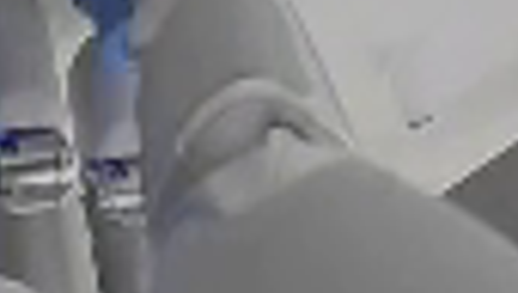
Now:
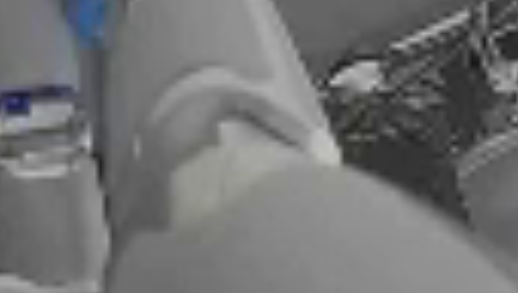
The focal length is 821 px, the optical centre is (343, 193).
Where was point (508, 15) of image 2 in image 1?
out of view
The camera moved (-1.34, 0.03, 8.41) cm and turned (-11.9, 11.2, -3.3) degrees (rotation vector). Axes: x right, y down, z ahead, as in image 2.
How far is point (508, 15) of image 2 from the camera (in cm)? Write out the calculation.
In image 1: out of view, so can't triangulate
Estimated depth ~ 64.4 cm
